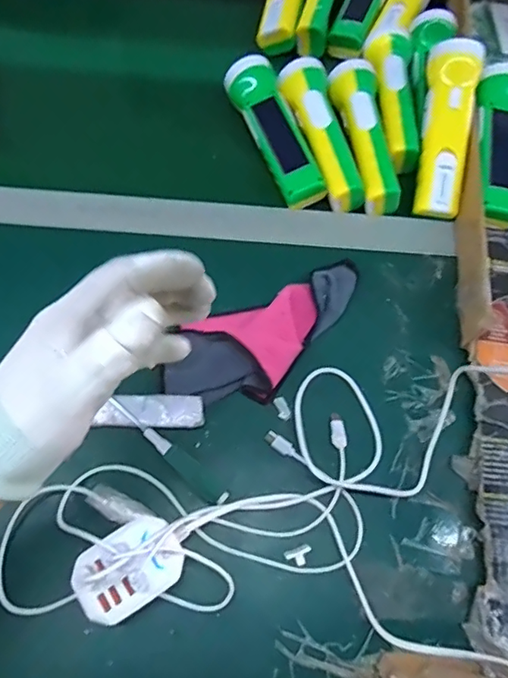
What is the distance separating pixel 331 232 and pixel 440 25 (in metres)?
0.291

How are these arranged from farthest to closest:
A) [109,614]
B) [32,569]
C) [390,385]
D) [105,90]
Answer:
[105,90]
[390,385]
[32,569]
[109,614]

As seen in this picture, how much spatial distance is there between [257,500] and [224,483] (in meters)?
0.031

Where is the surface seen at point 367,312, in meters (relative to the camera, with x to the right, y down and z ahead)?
(0.104, -0.024, 0.481)

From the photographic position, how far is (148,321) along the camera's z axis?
0.764ft

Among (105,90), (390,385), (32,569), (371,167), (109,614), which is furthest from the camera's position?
(105,90)

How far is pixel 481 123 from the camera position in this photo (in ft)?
1.699

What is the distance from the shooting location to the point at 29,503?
0.405m

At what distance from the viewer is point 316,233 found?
1.687 feet

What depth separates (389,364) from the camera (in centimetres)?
46.6

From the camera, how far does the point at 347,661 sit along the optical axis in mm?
376

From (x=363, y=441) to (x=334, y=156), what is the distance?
0.895 feet

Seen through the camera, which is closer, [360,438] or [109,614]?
[109,614]

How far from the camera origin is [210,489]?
411mm

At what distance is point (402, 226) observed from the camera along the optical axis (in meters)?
0.526

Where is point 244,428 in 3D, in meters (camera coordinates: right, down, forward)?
(-0.008, 0.074, 0.435)

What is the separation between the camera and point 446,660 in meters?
0.369

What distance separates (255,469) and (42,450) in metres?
0.212

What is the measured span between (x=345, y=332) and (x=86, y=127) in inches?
19.43

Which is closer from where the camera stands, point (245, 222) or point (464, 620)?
point (464, 620)

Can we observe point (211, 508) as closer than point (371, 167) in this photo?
Yes

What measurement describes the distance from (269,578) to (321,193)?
0.354 meters

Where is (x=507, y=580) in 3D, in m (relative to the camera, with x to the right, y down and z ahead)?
(0.188, 0.179, 0.390)
